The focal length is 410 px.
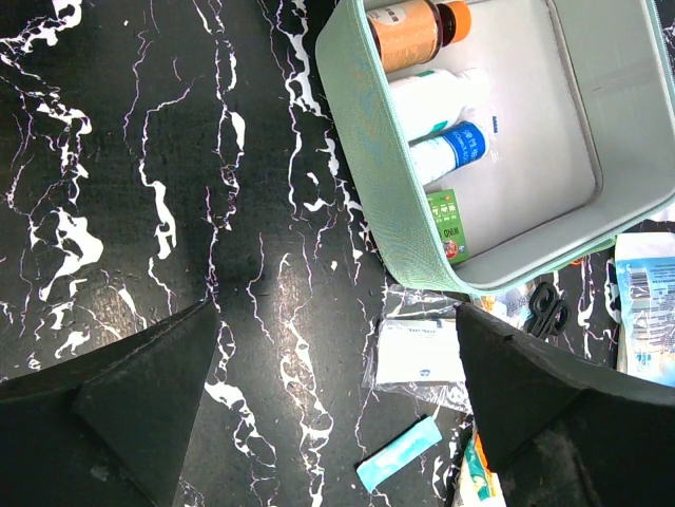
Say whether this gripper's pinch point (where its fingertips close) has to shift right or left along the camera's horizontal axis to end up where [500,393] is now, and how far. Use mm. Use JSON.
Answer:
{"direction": "right", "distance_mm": 44}

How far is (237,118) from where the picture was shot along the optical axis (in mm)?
294

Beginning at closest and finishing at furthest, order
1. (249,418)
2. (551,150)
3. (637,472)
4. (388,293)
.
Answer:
(637,472), (249,418), (388,293), (551,150)

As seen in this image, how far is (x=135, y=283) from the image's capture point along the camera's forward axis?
27.2cm

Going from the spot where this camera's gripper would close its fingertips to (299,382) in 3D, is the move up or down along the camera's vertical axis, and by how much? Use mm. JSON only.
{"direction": "down", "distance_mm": 75}

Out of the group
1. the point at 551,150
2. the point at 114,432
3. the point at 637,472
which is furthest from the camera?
the point at 551,150

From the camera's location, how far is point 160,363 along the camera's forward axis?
10.3 cm

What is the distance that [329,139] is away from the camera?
1.041 ft

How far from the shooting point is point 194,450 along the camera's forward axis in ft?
0.93

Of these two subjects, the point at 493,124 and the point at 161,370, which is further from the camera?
the point at 493,124

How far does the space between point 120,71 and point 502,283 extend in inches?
11.33

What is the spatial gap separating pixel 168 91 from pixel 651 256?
47.3 centimetres

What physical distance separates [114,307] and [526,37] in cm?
40.7

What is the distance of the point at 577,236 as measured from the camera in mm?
303

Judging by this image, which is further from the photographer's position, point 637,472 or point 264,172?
point 264,172

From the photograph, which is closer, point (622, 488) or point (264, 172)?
point (622, 488)

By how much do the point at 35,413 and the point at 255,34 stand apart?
0.992 ft

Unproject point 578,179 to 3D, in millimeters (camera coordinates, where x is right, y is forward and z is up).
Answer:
(228, 389, 75)

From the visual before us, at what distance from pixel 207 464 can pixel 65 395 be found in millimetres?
256

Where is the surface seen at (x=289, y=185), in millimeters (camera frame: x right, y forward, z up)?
(-37, 307, 54)

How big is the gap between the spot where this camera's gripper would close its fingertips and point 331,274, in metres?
0.17

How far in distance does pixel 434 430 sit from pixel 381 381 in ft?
0.22

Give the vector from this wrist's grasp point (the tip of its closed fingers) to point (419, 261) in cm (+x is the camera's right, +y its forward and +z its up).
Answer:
(5.6, 12.7, 1.7)

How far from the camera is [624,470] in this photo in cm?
6.2

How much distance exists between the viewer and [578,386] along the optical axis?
74mm

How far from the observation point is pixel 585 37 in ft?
1.19

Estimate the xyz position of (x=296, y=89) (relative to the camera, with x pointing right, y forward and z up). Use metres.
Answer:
(-0.032, 0.309, 0.126)
